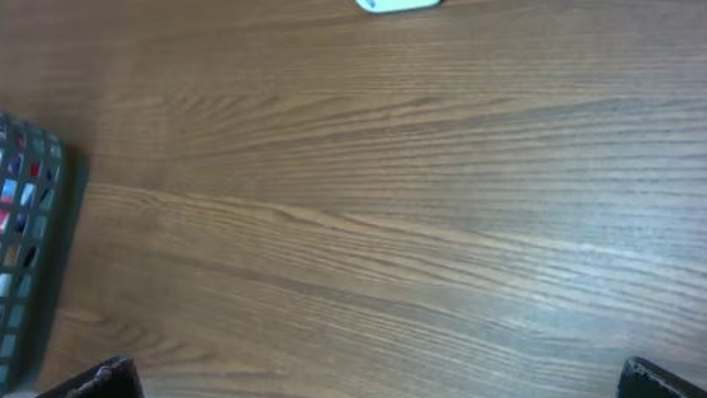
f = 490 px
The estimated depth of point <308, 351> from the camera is 46.8 cm.
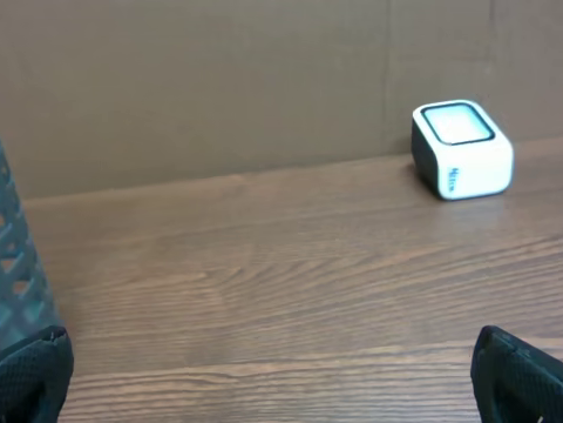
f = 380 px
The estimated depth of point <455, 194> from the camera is 47.5 cm.
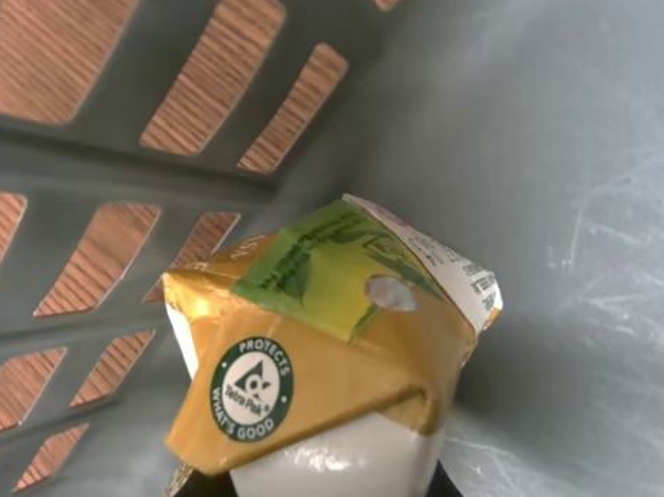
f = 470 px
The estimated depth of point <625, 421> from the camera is 9.5 cm.
